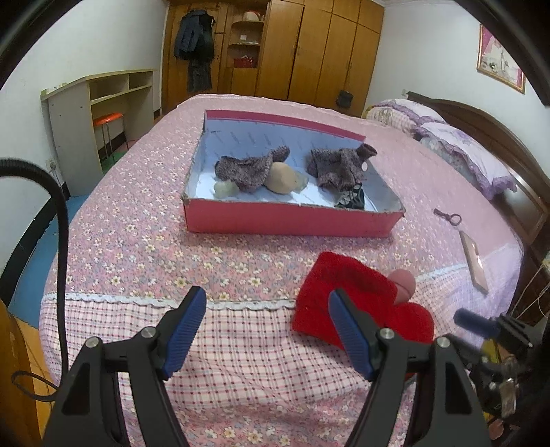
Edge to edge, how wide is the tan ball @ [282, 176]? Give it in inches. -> 1.6 in
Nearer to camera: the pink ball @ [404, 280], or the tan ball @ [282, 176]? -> the pink ball
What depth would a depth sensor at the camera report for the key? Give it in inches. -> 14.2 in
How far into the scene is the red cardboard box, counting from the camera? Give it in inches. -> 8.9 in
